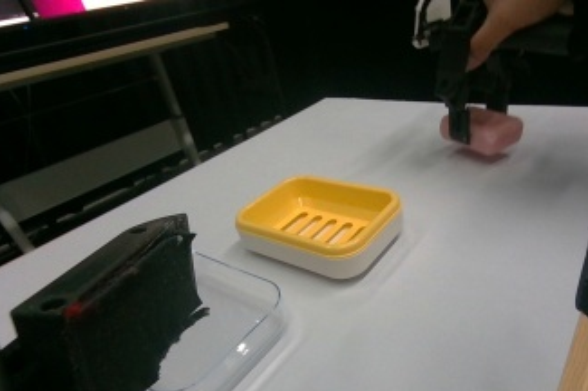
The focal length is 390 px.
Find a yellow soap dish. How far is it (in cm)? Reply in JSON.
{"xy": [321, 223], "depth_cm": 36.0}
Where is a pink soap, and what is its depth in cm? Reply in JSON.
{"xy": [494, 125], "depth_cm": 40.7}
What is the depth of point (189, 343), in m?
0.273
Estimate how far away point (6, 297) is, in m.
0.357
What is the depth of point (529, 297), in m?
0.261
